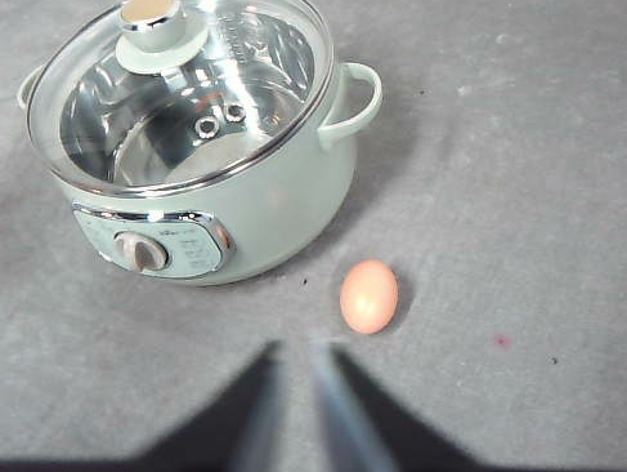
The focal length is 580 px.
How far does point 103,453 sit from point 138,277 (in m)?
0.148

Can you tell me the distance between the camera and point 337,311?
456 millimetres

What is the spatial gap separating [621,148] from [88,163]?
0.437 metres

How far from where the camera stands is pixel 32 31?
2.478 ft

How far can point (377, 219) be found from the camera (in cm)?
49.9

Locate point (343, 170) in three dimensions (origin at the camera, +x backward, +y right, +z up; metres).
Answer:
(-0.464, 0.024, 0.052)

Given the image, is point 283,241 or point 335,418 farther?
point 283,241

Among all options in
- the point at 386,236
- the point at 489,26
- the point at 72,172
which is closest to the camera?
the point at 72,172

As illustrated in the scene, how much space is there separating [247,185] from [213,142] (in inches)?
6.89

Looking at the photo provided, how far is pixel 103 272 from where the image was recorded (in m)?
0.515

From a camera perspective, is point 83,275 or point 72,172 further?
point 83,275

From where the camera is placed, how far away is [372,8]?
26.26 inches

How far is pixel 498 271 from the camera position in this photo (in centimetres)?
45.1

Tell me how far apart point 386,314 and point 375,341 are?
2.9cm

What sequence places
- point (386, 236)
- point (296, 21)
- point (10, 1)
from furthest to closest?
1. point (10, 1)
2. point (386, 236)
3. point (296, 21)

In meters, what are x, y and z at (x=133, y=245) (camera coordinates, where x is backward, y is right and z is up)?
(-0.402, -0.125, -0.007)

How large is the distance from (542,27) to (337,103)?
30.8 cm

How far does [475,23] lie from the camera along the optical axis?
0.620 metres

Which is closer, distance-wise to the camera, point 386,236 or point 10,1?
point 386,236

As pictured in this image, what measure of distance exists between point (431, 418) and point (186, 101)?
1.114ft

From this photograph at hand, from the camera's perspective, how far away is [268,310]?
1.532ft

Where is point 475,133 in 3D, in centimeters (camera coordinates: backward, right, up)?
(-53.5, 14.9, 9.4)

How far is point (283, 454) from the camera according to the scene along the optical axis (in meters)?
0.400
